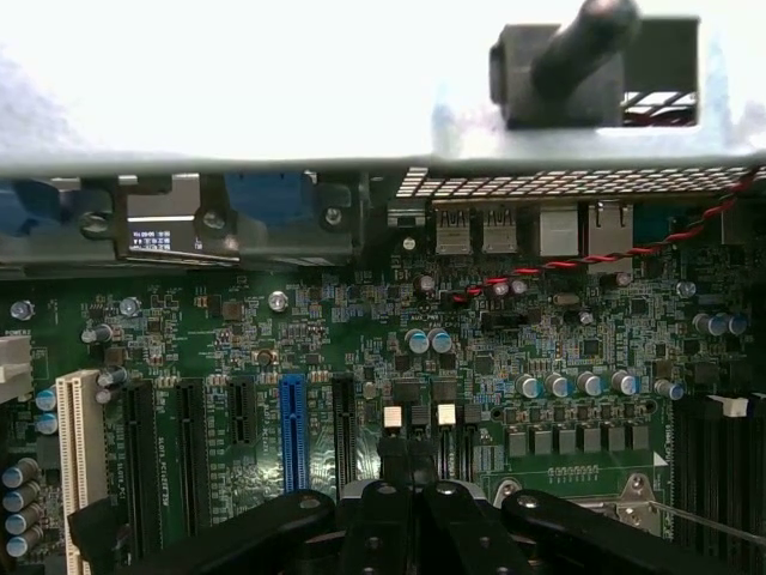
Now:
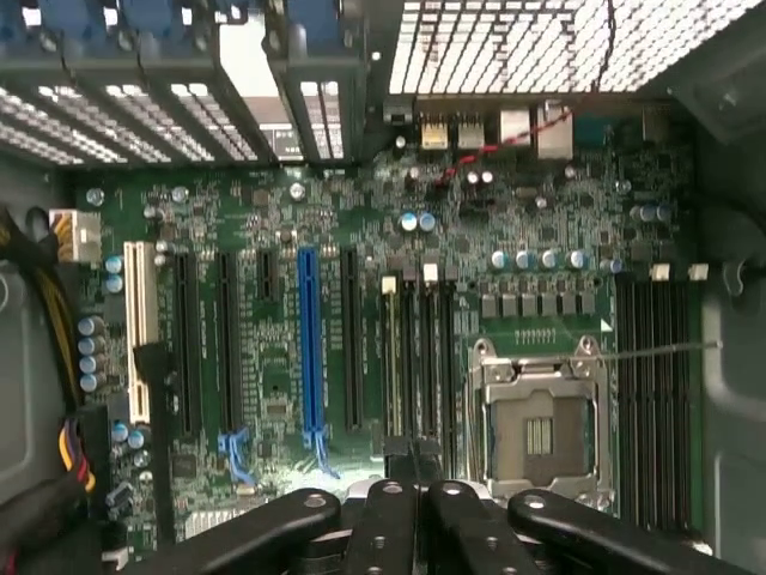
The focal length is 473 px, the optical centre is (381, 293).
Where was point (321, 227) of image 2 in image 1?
[309, 344]
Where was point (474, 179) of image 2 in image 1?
[502, 290]
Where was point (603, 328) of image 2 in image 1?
[657, 463]
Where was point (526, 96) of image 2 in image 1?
[575, 197]
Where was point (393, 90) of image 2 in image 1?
[401, 195]
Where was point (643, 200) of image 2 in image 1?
[709, 305]
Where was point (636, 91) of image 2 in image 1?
[720, 190]
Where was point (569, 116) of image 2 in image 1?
[629, 218]
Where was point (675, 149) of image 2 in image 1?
[750, 240]
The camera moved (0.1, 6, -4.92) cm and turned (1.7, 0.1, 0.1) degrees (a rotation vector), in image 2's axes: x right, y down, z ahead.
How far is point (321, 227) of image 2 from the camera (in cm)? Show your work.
Same point in image 1: (309, 344)
Lens distortion: small
With the camera's turn undone = (309, 344) rotated by (-1.7, -0.1, -0.1) degrees = (308, 358)
Disparity in y = 358 - 227 = 131 px
Pixels from centre = 358 - 293 = 65 px
Depth = (focal length · move down - pixels from centre · move ahead) / disparity = (473 · 6 - 65 · (-4.92)) / 131 = (2838 - (-319.8)) / 131 = 3157.8 / 131 = 24.1 cm
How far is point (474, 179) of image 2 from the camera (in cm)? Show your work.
Same point in image 1: (502, 290)
Lens distortion: small
With the camera's turn undone = (502, 290) rotated by (-1.7, -0.1, -0.1) degrees = (501, 304)
Disparity in y = 304 - 179 = 125 px
Pixels from centre = 304 - 293 = 11 px
Depth = (focal length · move down - pixels from centre · move ahead) / disparity = (473 · 6 - 11 · (-4.92)) / 125 = (2838 - (-54.12)) / 125 = 2892.12 / 125 = 23.1 cm
